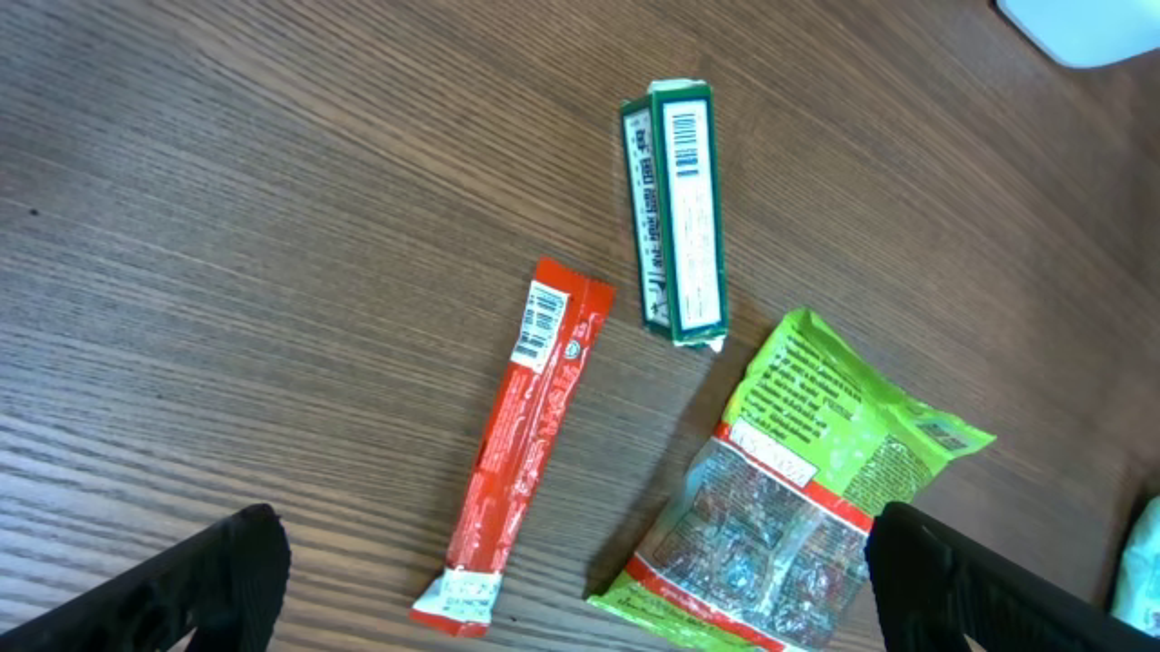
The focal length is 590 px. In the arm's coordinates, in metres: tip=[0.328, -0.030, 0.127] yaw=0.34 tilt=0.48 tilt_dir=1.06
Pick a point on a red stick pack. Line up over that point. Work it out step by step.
Red stick pack: pixel (570, 299)
Going straight down, the gripper lands at: (445, 362)
Gap right in the picture ≈ 0.049 m
Gap up in the picture ≈ 0.023 m
Picture right, in the arm's axes = (cos(yaw), sin(yaw)) = (cos(0.34), sin(0.34)) = (0.943, 0.333)
Picture up, in the arm's axes = (-sin(yaw), cos(yaw)) = (-0.333, 0.943)
Move = gap right × picture right + gap up × picture up = 0.049 × (0.943, 0.333) + 0.023 × (-0.333, 0.943) = (0.039, 0.038) m
New position = tip + move = (0.328, -0.030) + (0.039, 0.038) = (0.367, 0.008) m
Length of the move = √(0.039² + 0.038²) = 0.054 m
Lined up already (within 0.02 m)? 0.054 ≥ 0.02, so no
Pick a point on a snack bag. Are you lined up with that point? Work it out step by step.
Snack bag: pixel (744, 576)
Going straight down, the gripper lands at: (445, 362)
Gap right in the picture ≈ 0.130 m
Gap up in the picture ≈ -0.106 m
Picture right, in the arm's axes = (cos(yaw), sin(yaw)) = (cos(0.34), sin(0.34)) = (0.943, 0.333)
Picture up, in the arm's axes = (-sin(yaw), cos(yaw)) = (-0.333, 0.943)
Move = gap right × picture right + gap up × picture up = 0.130 × (0.943, 0.333) + (-0.106) × (-0.333, 0.943) = (0.158, -0.057) m
New position = tip + move = (0.328, -0.030) + (0.158, -0.057) = (0.486, -0.087) m
Length of the move = √(0.158² + (-0.057)²) = 0.168 m
Lined up (within 0.02 m)? 0.168 ≥ 0.02, so no
